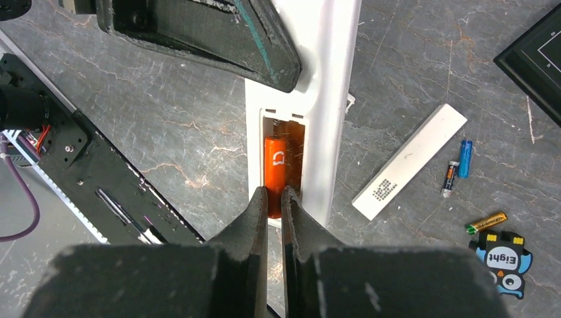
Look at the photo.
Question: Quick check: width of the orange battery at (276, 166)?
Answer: It measures about 11 mm.

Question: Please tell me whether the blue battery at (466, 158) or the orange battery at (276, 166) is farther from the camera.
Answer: Looks like the blue battery.

